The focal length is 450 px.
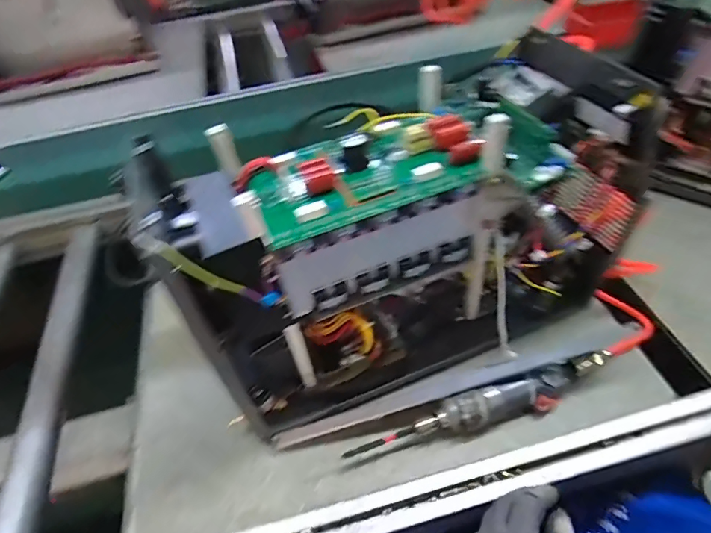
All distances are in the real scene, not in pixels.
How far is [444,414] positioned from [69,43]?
1.377m

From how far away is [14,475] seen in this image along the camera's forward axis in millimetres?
528

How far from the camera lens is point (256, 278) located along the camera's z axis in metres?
0.375

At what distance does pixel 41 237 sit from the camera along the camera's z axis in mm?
858

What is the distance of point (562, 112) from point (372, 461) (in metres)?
0.423

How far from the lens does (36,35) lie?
46.99 inches

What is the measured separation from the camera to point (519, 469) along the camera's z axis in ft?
1.552

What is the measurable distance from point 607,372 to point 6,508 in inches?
27.40

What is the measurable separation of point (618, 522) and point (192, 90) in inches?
55.86

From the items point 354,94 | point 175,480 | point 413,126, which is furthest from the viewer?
point 354,94

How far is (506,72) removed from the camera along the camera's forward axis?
478 mm

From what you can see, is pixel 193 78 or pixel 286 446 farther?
pixel 193 78

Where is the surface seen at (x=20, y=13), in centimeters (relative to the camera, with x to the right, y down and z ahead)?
(-86.1, -65.2, 115.2)

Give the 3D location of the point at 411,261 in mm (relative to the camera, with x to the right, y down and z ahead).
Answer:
(58, -5, 464)

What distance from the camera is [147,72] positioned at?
1306mm

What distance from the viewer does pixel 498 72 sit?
1.583 ft

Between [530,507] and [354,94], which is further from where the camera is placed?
[354,94]

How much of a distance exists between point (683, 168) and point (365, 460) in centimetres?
67.1

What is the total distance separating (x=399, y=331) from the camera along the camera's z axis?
557mm

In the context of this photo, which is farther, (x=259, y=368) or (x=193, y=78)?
(x=193, y=78)

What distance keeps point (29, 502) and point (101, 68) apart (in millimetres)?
1177

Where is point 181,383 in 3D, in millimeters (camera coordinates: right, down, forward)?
(-221, 149, 570)

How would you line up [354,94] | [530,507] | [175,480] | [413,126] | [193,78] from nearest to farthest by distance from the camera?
[530,507], [413,126], [175,480], [354,94], [193,78]
